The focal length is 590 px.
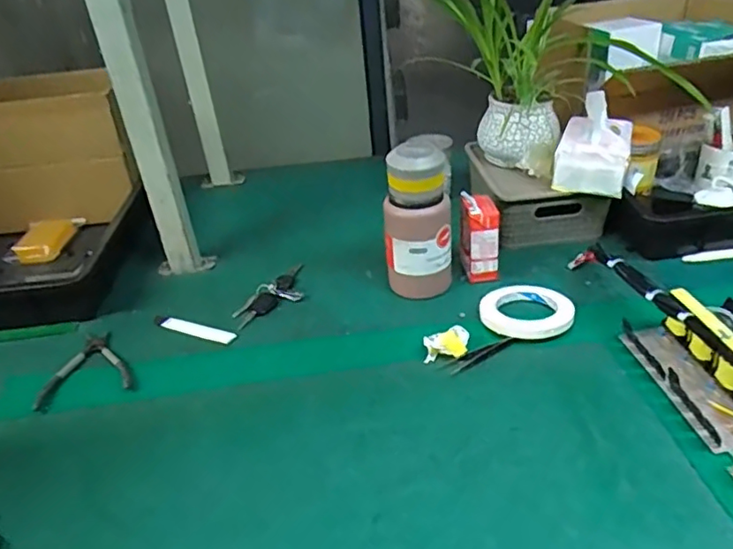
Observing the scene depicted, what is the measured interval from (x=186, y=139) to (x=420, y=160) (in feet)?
1.967

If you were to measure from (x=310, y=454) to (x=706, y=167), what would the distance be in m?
0.784

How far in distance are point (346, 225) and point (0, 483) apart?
1.957 ft

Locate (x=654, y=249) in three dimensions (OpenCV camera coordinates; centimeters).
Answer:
(41.3, -3.6, 84.4)

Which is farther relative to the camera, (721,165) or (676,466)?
(721,165)

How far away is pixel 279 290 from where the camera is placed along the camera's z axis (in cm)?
83.0

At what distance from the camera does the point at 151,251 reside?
91.5cm

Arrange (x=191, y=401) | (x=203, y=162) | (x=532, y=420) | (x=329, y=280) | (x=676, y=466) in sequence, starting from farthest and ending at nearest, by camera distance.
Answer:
(x=203, y=162) → (x=329, y=280) → (x=191, y=401) → (x=532, y=420) → (x=676, y=466)

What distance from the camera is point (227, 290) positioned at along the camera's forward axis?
0.905 m

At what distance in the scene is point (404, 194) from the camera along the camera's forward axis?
752mm

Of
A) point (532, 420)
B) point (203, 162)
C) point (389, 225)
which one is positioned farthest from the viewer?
point (203, 162)

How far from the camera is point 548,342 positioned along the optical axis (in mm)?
699

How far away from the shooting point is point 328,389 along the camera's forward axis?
2.196 feet

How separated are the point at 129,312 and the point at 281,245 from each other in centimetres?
25.8

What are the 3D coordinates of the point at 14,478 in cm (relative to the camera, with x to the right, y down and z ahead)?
(-34.3, 19.9, 57.3)

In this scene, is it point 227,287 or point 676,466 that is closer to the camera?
point 676,466

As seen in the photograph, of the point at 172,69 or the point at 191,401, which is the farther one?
the point at 172,69

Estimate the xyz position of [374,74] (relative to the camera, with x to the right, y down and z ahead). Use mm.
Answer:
(16, -416, 1224)

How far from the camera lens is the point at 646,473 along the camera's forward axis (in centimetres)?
53.6

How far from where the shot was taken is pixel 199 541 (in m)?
0.522

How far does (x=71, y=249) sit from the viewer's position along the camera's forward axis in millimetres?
960

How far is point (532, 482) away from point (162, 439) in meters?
0.377

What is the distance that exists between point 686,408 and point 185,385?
55.2cm
